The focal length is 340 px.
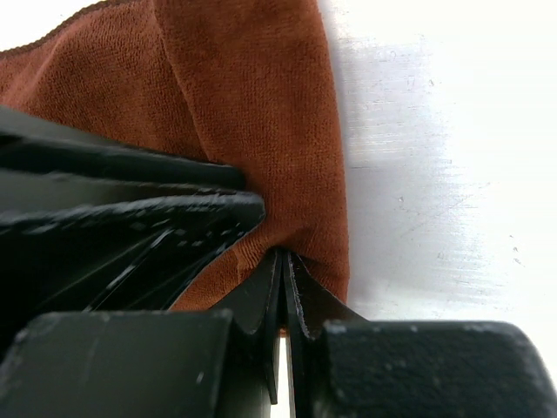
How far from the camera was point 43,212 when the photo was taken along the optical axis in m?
0.066

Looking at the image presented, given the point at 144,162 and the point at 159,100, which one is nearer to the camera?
the point at 144,162

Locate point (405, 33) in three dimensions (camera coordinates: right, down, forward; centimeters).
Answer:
(3.9, -5.9, 11.0)

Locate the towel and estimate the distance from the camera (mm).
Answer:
(252,113), 119 mm

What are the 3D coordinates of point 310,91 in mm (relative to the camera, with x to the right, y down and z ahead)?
(8, -41, 114)

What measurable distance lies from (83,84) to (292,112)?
0.294ft

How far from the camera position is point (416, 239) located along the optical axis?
0.136 meters

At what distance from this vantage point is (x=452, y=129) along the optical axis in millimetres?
116

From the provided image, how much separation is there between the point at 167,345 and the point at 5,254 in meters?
0.055

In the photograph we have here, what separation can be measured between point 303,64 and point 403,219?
69mm

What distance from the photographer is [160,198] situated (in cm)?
8.7

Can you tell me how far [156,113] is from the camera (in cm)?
13.5

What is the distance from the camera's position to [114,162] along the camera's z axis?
0.093m

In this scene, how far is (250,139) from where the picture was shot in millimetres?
122

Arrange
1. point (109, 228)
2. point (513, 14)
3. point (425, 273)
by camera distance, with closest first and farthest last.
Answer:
point (109, 228) → point (513, 14) → point (425, 273)

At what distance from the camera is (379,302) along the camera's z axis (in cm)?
15.3

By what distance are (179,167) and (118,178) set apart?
0.060ft

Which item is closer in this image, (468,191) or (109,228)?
(109,228)
